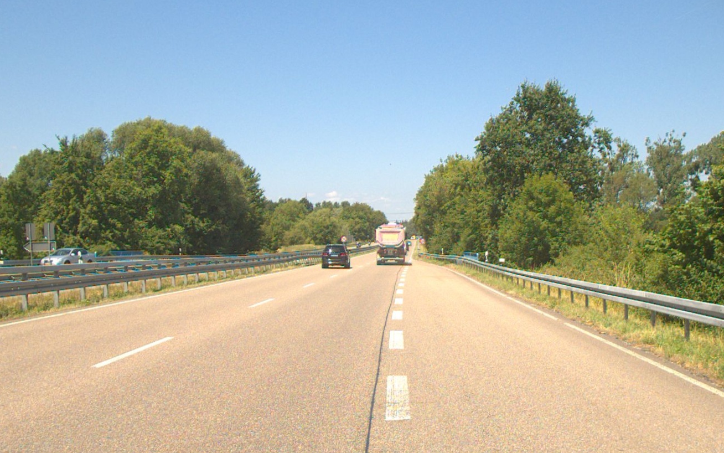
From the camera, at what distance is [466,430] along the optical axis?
7.60 metres

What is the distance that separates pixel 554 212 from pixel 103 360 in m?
40.3

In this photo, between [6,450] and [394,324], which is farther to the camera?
[394,324]

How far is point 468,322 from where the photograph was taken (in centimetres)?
1906

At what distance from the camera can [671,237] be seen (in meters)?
20.2

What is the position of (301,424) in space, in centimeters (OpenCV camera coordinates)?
(-54, 167, 789)

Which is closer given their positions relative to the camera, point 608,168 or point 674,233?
point 674,233

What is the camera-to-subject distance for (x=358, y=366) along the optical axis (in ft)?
38.2

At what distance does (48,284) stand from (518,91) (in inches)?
1717

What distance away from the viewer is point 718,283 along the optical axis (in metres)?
18.1

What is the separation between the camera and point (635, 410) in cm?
859

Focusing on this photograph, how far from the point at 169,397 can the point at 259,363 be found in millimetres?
2885

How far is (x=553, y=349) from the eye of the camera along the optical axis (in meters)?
13.9

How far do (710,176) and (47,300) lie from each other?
56.0ft

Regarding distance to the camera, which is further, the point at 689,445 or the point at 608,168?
the point at 608,168

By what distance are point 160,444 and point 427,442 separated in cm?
208

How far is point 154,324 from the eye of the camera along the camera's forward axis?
1768 centimetres

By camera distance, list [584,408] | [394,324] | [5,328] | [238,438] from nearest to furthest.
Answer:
[238,438]
[584,408]
[5,328]
[394,324]

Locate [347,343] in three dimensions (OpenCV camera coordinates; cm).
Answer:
(-23, 180, 1451)

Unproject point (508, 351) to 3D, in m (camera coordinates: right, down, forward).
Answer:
(2.23, 1.81, 13.47)

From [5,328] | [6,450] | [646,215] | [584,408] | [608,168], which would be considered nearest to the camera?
[6,450]

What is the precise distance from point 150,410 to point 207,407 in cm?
52

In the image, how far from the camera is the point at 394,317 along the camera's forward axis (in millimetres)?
19969
